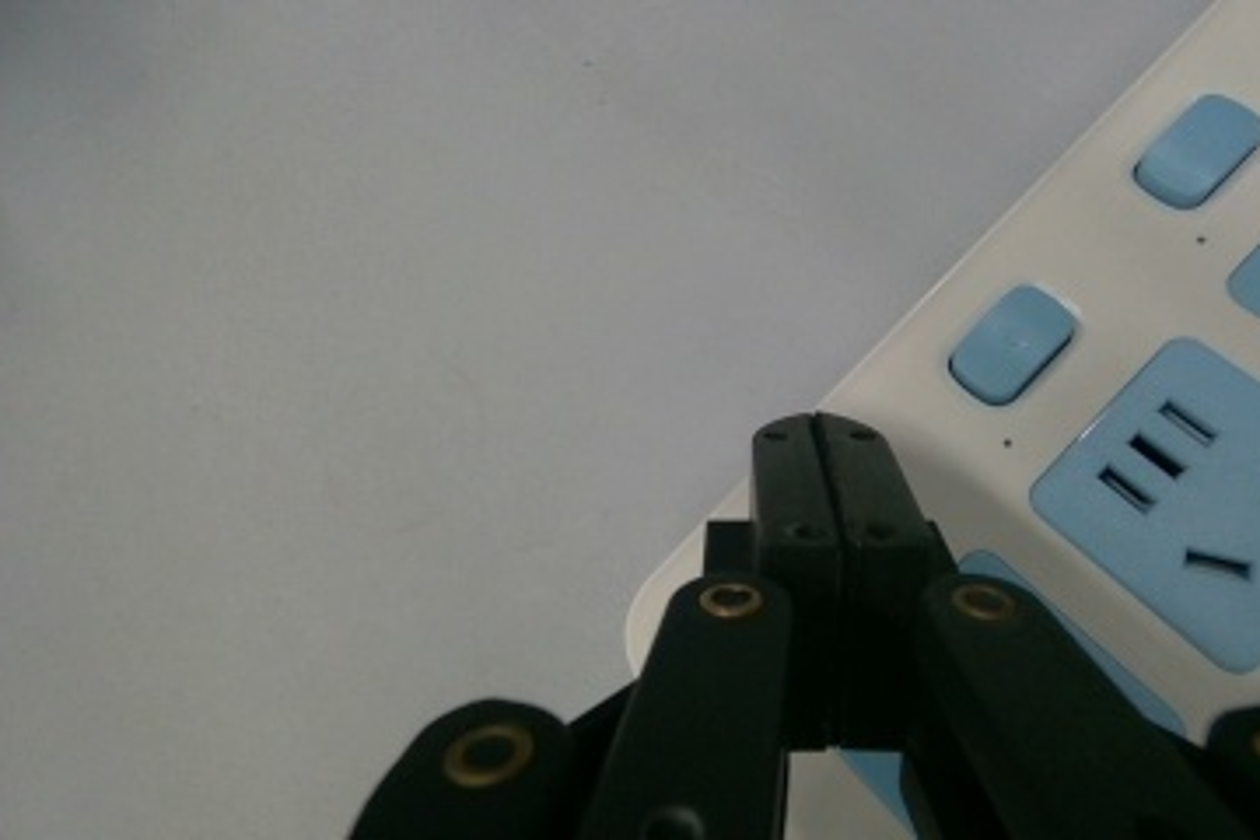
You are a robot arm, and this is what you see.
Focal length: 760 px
Which side of the small blue switch at (1013,344), left or right from the camera's view, can a gripper come in from sideways with no risk of bumping the blue socket at (1219,481)?
left

If a cloth is pulled across the picture starting from the left edge, which gets covered first: the blue socket at (1219,481) or the small blue switch at (1013,344)?
the small blue switch

Would the white power strip at (1114,351) get closer to the centre if the camera's view shifted right?
yes

